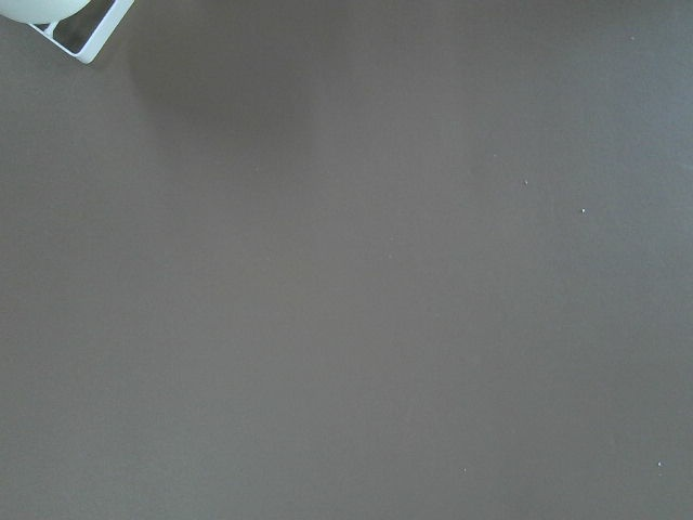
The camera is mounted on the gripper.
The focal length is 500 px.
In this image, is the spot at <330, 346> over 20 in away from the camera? No
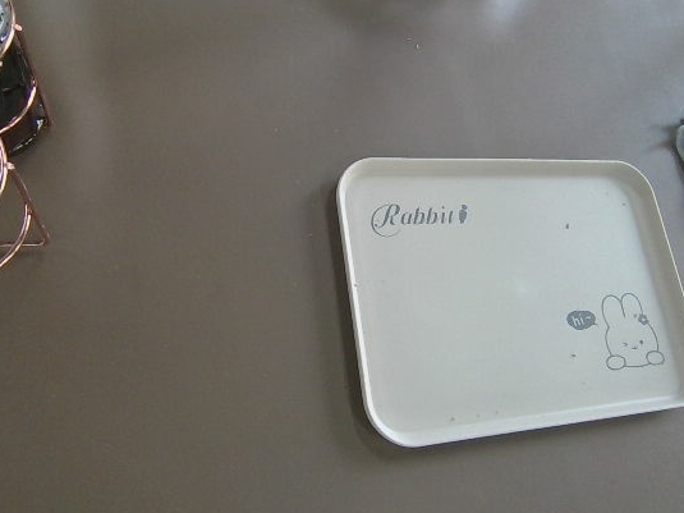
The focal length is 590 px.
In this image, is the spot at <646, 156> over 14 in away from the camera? Yes
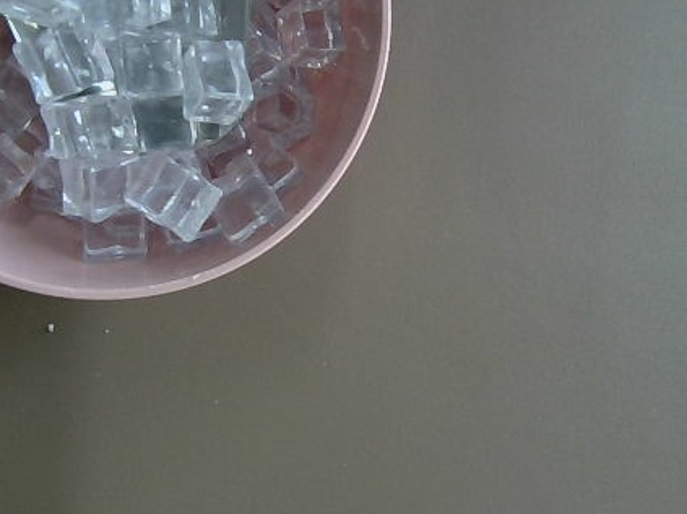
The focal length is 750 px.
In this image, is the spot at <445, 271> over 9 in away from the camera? Yes
